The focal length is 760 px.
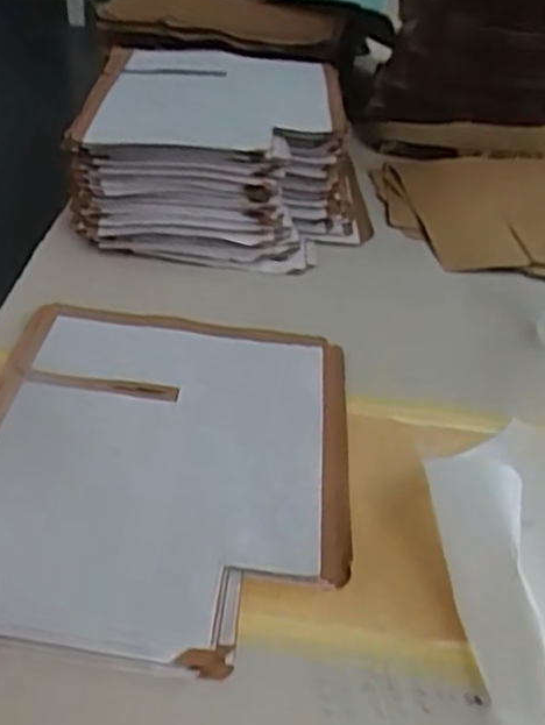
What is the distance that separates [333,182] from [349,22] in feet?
1.050

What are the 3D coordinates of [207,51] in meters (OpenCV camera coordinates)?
(-0.062, -0.292, 0.730)

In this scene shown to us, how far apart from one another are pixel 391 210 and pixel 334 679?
0.458m

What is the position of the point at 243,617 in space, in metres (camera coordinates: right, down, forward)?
(-0.013, 0.117, 0.342)

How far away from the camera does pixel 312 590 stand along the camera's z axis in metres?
0.358

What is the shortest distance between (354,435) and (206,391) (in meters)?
0.093

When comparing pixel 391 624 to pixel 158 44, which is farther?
pixel 158 44

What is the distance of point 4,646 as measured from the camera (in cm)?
31.4

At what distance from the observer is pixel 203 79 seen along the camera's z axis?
2.143 ft

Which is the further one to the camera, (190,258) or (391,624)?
(190,258)

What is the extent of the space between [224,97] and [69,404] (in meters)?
0.339

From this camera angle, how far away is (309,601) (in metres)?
0.355

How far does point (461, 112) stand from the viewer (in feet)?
2.410

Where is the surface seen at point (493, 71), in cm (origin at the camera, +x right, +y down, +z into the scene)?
(19.8, -26.1, 71.3)

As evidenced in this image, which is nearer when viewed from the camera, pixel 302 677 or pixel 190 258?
pixel 302 677

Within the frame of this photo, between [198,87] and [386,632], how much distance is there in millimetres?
489

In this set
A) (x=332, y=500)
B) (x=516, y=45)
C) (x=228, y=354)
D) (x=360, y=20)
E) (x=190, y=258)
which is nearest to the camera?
(x=332, y=500)

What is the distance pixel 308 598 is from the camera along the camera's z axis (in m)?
0.356

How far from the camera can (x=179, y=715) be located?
11.92 inches

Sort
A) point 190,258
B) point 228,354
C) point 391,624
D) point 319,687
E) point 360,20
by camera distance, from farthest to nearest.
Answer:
point 360,20
point 190,258
point 228,354
point 391,624
point 319,687

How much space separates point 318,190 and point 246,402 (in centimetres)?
24.2

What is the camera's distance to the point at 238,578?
1.159 ft

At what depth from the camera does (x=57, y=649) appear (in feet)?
1.034
